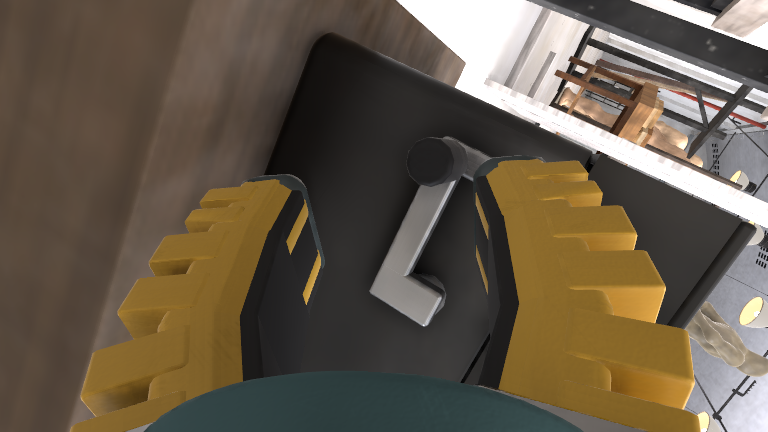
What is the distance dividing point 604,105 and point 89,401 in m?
21.067

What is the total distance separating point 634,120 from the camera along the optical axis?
4.343 m

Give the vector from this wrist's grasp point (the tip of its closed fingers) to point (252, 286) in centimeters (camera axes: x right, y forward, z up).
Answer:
(-2.7, -3.0, -0.7)

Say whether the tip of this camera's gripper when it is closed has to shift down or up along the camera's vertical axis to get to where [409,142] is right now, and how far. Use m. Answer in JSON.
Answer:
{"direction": "up", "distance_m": 0.036}

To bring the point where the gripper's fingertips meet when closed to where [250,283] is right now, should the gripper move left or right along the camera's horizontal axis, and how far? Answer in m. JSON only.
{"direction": "left", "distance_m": 0.028}

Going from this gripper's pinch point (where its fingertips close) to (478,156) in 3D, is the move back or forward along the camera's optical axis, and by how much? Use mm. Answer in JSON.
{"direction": "forward", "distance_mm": 47}

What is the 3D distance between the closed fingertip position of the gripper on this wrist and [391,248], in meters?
0.065

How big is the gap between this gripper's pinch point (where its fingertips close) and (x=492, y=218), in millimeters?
31

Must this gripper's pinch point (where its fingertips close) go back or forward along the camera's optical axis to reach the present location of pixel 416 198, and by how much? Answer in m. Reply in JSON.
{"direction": "forward", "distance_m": 0.058}

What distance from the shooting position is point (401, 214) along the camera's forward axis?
193 millimetres

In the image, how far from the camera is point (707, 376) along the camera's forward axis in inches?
477.87

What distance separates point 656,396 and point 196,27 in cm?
15.2

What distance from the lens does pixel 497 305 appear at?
0.271 feet

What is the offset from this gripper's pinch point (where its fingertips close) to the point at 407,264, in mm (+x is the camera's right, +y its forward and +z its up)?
(7, 62, -13)

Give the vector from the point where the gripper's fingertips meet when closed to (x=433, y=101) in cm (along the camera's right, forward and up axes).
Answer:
(1.7, 6.4, 5.1)

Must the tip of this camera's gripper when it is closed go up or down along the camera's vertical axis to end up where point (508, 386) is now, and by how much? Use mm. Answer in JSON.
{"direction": "down", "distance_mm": 17}

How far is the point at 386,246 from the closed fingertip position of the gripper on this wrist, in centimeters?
7.9

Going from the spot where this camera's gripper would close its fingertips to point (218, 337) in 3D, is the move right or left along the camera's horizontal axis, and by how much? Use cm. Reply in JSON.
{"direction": "left", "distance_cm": 2.9}

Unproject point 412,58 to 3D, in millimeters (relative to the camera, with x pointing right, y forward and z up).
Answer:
(19, 307, 105)

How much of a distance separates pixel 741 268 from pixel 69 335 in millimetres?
16689
